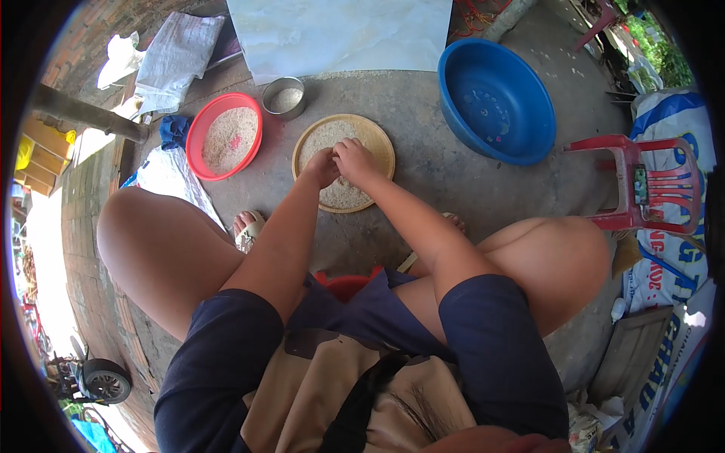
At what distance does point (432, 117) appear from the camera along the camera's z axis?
0.612 metres

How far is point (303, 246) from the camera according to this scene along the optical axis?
1.053ft

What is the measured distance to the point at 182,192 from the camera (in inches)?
21.48

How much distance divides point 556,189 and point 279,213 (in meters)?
0.882

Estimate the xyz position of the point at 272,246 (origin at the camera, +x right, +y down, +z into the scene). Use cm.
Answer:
(-12.4, 2.8, 28.5)

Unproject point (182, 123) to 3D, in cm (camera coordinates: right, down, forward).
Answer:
(-62.0, -34.0, 53.9)

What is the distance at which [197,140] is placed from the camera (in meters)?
0.541

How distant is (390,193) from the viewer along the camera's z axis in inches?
15.33

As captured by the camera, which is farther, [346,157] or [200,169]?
[200,169]

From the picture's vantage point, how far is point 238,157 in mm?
573

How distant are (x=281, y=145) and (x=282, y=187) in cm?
12.2

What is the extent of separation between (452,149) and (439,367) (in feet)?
1.896

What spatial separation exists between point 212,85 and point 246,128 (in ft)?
0.905

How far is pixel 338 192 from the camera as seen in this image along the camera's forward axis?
1.959 ft

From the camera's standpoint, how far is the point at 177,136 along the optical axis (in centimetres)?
53.9

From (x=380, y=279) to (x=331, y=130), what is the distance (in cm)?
41.2

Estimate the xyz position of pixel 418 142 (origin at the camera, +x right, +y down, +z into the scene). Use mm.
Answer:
(143, -231, 613)

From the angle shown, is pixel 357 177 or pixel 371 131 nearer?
pixel 357 177

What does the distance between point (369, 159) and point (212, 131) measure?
0.511 m

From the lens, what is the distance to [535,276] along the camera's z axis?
0.700 feet

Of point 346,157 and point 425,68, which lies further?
point 425,68
